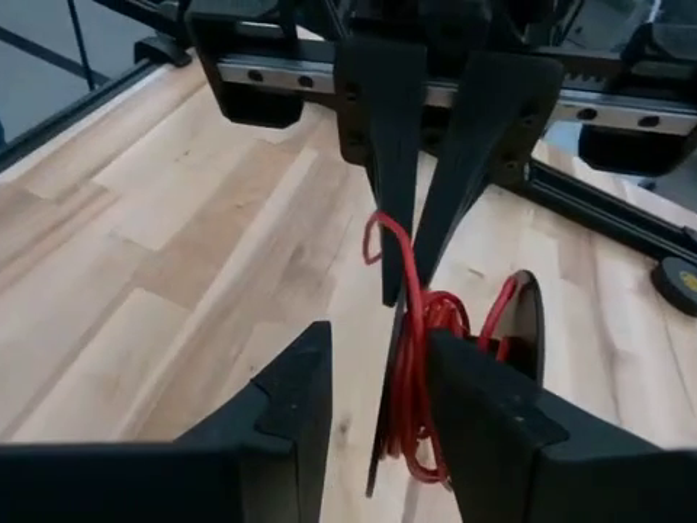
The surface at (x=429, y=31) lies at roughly 16.2 cm from the camera.
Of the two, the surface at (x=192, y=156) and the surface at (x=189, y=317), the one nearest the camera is the surface at (x=189, y=317).
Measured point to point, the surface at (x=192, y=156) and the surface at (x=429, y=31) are 32.6 cm apart.
